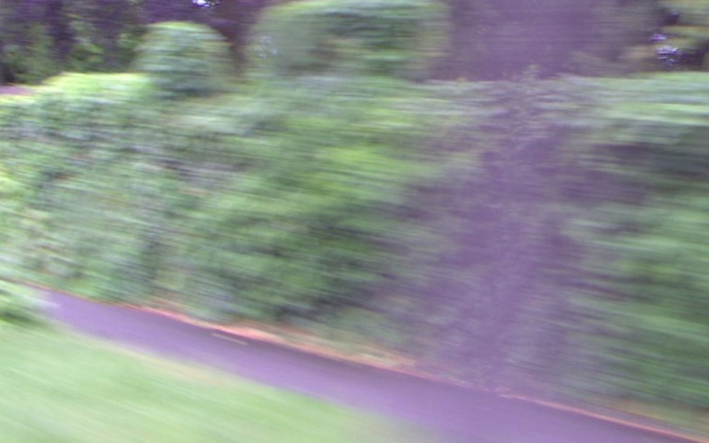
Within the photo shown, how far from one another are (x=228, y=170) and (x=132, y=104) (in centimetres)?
182

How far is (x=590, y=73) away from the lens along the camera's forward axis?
2126mm

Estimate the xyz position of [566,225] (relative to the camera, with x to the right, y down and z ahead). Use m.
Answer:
(0.51, 0.01, 2.09)

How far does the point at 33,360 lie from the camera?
664cm

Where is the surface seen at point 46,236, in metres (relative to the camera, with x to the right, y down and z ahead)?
(-3.91, 0.20, 12.74)

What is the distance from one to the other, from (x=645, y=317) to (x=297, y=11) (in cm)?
597

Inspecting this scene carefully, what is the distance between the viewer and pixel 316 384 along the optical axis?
300 inches

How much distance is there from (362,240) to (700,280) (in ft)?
11.9

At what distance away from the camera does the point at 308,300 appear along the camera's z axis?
9397 millimetres

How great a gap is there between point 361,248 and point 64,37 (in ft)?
39.6

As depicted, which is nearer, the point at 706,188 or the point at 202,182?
the point at 706,188

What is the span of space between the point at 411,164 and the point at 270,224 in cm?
180

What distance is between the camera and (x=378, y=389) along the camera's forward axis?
749 centimetres

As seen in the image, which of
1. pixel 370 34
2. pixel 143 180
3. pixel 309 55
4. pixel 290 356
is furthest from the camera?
pixel 143 180

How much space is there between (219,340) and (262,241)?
1.09 m

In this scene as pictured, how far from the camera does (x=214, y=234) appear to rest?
10.1 meters

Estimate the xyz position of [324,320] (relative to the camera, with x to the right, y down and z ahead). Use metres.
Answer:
(-0.29, 0.99, 9.41)

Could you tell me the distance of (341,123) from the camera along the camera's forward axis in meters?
9.36

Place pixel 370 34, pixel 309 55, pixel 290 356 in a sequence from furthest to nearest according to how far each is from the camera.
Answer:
1. pixel 309 55
2. pixel 370 34
3. pixel 290 356

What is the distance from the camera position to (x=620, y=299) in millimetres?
7151

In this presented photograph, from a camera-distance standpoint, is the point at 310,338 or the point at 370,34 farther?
the point at 370,34

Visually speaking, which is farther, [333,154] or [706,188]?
[333,154]

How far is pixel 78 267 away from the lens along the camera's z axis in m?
12.1
